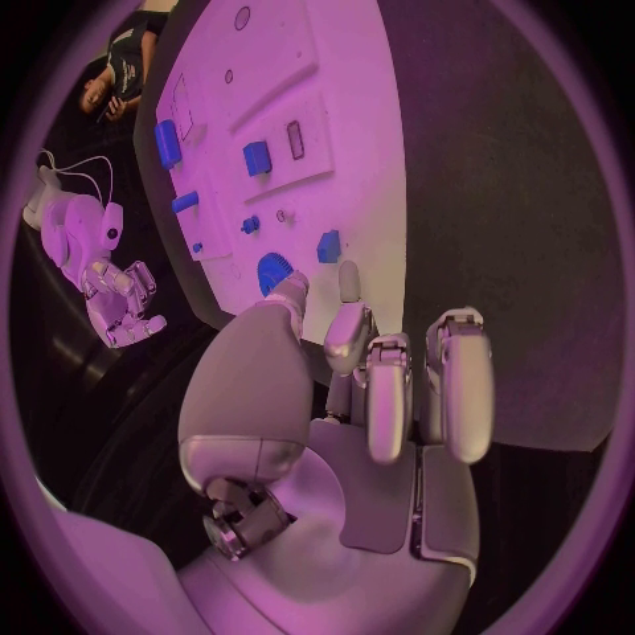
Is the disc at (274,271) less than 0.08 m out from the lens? Nope
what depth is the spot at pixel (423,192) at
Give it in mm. 100 mm
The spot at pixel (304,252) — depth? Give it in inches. 6.9 in
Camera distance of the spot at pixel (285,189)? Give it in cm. 14.9 cm
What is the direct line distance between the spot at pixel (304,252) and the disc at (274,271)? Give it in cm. 4.2 cm
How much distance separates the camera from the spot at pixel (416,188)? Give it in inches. 4.0 in
